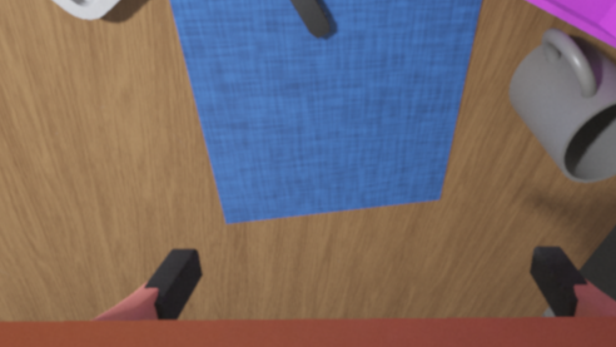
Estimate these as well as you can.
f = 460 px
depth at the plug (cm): 30
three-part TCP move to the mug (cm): 14 to the right, then 1 up, then 19 forward
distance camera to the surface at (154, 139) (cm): 35
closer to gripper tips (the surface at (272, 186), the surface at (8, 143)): surface at (272, 186)
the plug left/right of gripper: left
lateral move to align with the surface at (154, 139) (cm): 16 to the left
